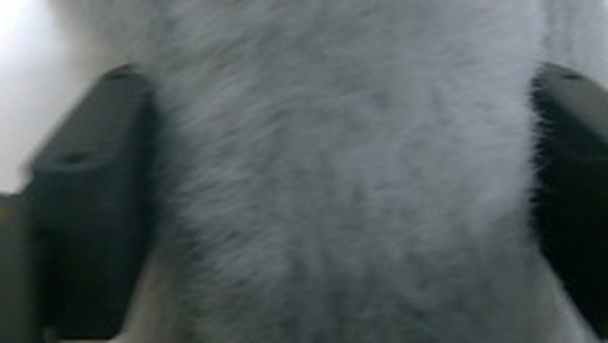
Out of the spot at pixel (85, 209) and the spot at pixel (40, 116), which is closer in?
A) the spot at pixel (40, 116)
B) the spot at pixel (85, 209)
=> B
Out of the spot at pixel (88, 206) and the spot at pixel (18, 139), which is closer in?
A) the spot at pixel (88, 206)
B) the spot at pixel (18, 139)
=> A
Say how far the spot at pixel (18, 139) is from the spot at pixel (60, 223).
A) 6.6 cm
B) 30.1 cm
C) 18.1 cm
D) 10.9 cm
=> A
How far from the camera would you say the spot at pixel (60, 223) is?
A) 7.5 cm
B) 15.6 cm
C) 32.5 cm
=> A
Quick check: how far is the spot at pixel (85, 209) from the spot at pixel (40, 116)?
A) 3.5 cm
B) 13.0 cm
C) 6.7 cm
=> C
